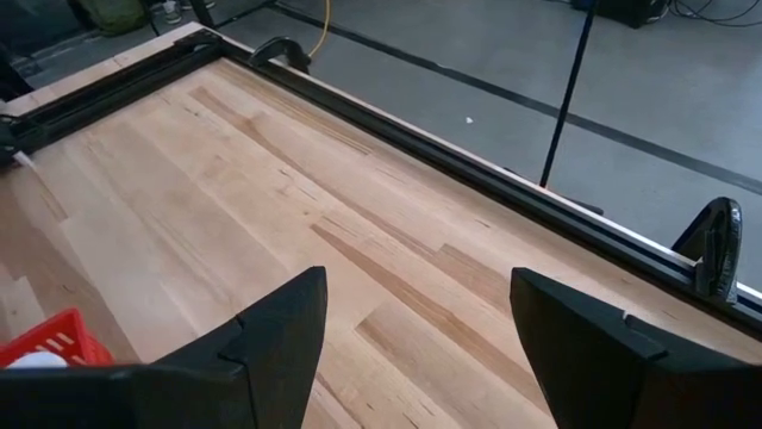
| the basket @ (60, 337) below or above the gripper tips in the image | below |
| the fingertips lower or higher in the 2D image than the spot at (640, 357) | higher |
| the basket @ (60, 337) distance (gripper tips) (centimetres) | 31.0 |
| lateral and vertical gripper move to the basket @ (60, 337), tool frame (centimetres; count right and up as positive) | -25.0, -12.6 |
